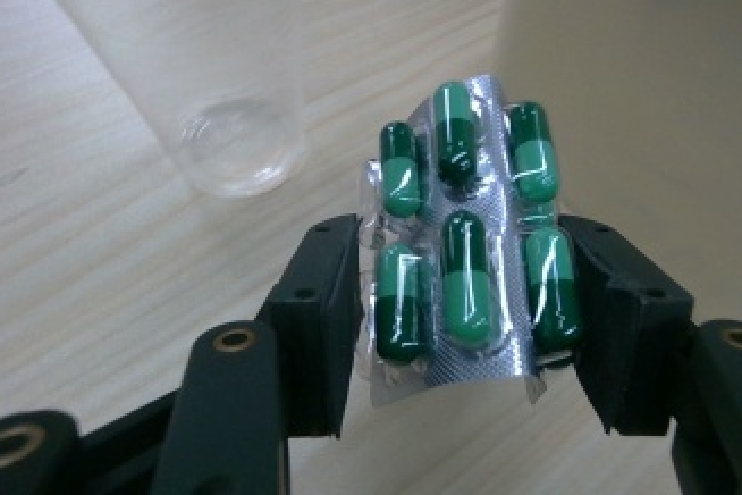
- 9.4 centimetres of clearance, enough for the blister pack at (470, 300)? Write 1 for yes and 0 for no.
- 1
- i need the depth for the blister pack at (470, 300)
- roughly 7.8 centimetres
